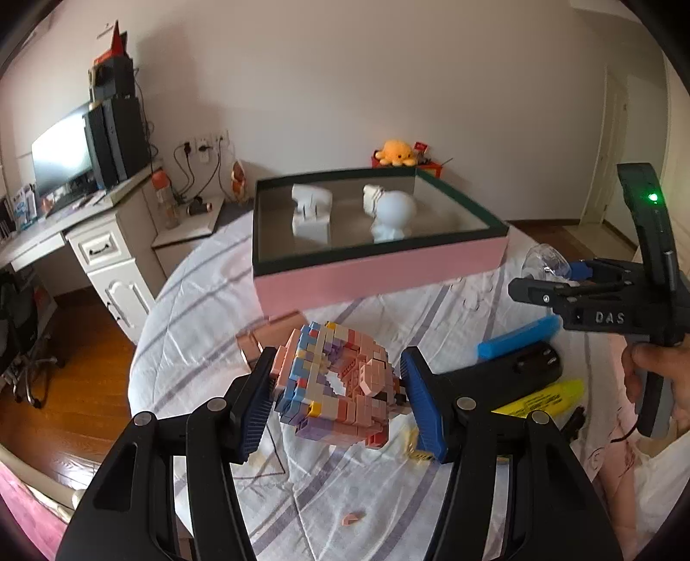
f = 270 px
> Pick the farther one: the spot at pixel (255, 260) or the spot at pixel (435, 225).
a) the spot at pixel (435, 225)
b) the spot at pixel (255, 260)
a
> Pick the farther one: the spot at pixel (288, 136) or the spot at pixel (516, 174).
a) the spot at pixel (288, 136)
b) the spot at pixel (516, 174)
b
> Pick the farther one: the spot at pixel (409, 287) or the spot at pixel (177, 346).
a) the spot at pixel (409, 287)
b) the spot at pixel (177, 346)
a
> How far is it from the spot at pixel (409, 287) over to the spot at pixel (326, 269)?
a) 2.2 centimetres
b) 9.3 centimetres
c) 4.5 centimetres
b
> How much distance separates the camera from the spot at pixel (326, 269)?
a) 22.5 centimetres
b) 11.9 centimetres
a
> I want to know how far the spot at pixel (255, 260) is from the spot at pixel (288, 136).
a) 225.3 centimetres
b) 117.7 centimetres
b
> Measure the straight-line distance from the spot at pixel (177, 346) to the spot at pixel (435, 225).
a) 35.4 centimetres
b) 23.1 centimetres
a
